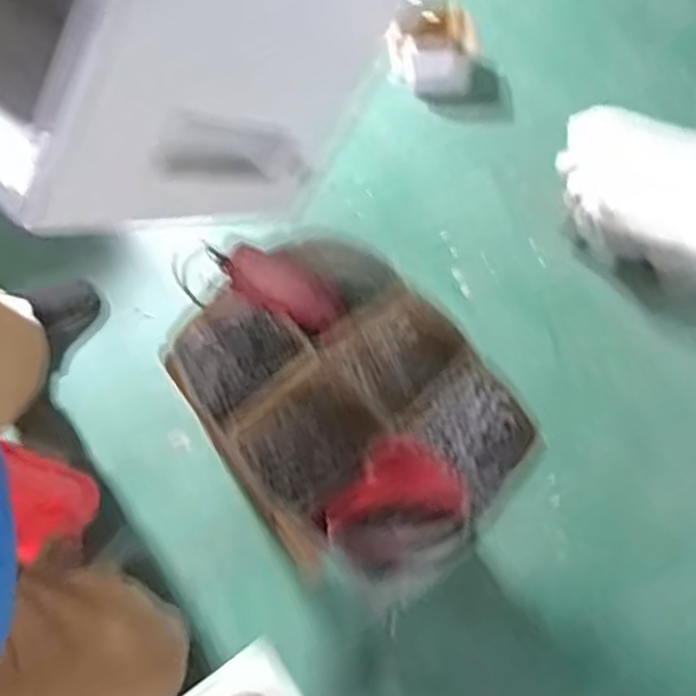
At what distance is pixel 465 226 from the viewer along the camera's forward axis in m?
1.351

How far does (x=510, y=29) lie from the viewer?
5.476 ft

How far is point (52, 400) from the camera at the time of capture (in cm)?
125.1

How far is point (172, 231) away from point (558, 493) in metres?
0.866

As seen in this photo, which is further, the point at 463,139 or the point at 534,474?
the point at 463,139

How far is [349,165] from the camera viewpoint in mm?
1374

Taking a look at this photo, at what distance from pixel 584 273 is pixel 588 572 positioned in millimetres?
581

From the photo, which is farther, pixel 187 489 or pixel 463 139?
pixel 463 139

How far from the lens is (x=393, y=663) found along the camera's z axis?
1089 millimetres

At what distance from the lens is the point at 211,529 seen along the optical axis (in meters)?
1.188

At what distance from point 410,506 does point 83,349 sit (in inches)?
32.92

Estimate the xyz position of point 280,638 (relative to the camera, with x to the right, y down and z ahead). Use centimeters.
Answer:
(-10.6, 46.0, 108.5)

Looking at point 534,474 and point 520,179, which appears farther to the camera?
point 520,179

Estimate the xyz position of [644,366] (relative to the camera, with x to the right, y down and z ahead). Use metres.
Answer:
(0.564, 0.034, 1.238)

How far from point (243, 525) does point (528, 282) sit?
0.712 metres

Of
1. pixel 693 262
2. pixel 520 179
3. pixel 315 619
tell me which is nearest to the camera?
pixel 315 619

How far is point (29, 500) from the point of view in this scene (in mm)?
1074

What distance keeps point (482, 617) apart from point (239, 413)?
0.604 m

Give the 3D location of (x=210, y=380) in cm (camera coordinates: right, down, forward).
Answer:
(-15.6, 3.6, 76.7)

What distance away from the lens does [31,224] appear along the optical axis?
419 millimetres

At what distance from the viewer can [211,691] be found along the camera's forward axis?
0.464 meters

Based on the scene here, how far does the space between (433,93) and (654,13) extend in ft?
1.907

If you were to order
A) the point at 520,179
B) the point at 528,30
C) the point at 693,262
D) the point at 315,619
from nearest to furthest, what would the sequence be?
the point at 315,619, the point at 693,262, the point at 520,179, the point at 528,30
